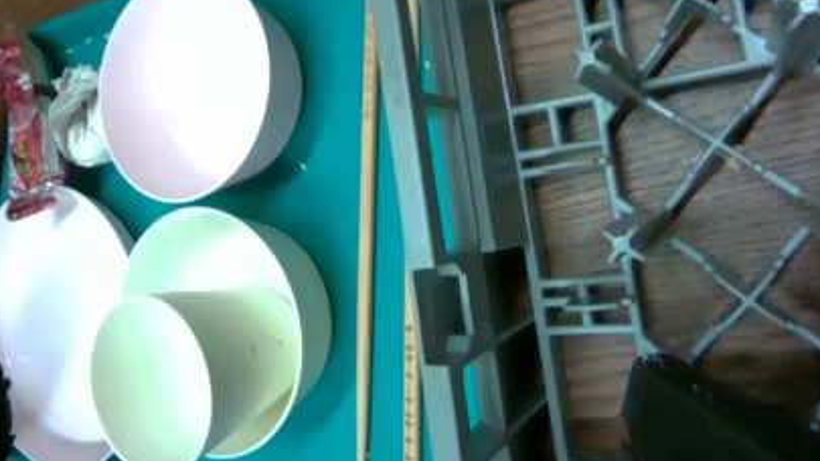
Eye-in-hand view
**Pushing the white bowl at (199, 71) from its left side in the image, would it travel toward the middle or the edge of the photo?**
the middle

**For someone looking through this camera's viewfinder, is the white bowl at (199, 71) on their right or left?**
left

